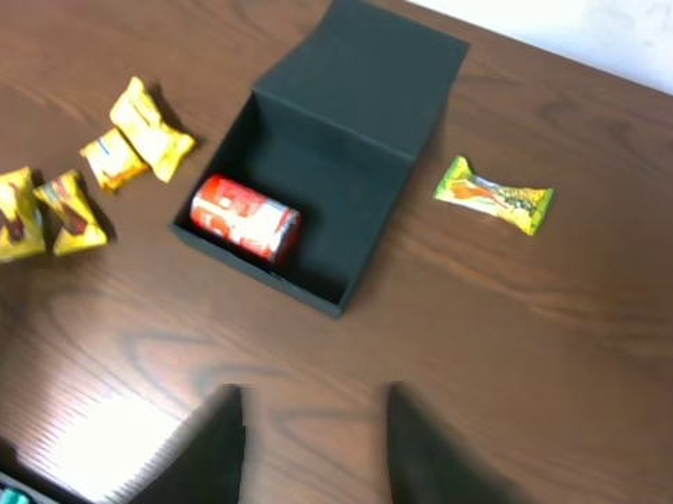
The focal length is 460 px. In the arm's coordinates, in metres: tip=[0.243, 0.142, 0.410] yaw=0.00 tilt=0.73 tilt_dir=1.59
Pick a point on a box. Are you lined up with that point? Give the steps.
Box: pixel (332, 126)
Spot straight below the gripper: (316, 396)
Offset right in the picture ≈ 0.016 m
Offset up in the picture ≈ 0.281 m
Picture right, in the arm's axes = (cos(yaw), sin(yaw)) = (cos(0.00), sin(0.00)) = (1.000, 0.000)
Picture up, in the arm's axes = (-sin(yaw), cos(yaw)) = (0.000, 1.000)
Move = offset right · picture right + offset up · picture up = 0.016 · (1.000, 0.000) + 0.281 · (0.000, 1.000) = (0.016, 0.281) m
New position = tip + move = (0.243, 0.142) + (0.016, 0.281) = (0.259, 0.423) m
Length of the move = √(0.016² + 0.281²) = 0.281 m
Lined up (within 0.02 m)? 0.281 ≥ 0.02, so no
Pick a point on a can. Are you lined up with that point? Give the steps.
Can: pixel (243, 216)
Spot straight below the gripper: (316, 396)
Offset right in the picture ≈ -0.078 m
Offset up in the picture ≈ 0.180 m
Picture right, in the arm's axes = (cos(yaw), sin(yaw)) = (cos(0.00), sin(0.00)) = (1.000, 0.000)
Picture up, in the arm's axes = (-sin(yaw), cos(yaw)) = (0.000, 1.000)
Move = offset right · picture right + offset up · picture up = -0.078 · (1.000, 0.000) + 0.180 · (0.000, 1.000) = (-0.078, 0.180) m
New position = tip + move = (0.243, 0.142) + (-0.078, 0.180) = (0.165, 0.322) m
Length of the move = √((-0.078)² + 0.180²) = 0.196 m
Lined up (within 0.02 m)? 0.196 ≥ 0.02, so no
